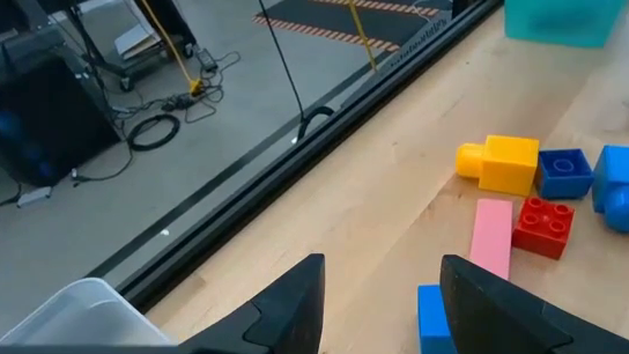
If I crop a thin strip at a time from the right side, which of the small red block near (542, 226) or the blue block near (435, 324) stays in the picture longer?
the blue block
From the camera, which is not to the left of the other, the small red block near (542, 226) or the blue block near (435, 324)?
the small red block
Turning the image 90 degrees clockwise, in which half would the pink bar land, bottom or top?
bottom
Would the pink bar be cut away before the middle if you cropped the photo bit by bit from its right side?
yes
